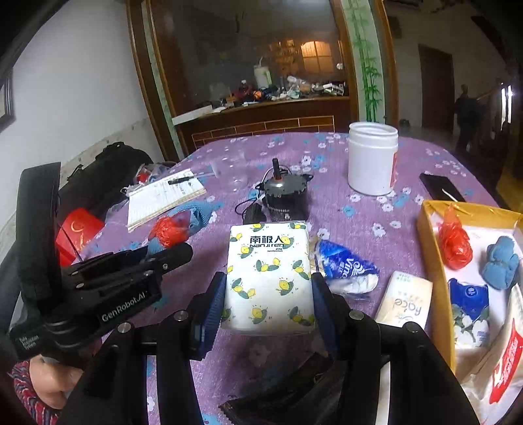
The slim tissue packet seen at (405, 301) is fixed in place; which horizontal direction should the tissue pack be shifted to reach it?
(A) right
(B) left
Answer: A
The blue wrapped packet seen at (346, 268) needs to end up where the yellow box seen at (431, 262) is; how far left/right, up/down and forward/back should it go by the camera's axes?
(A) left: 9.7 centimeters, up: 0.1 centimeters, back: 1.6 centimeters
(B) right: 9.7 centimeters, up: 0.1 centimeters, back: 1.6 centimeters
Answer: B
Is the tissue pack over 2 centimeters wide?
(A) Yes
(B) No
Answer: A
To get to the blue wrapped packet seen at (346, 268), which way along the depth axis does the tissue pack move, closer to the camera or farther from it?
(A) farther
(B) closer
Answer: A
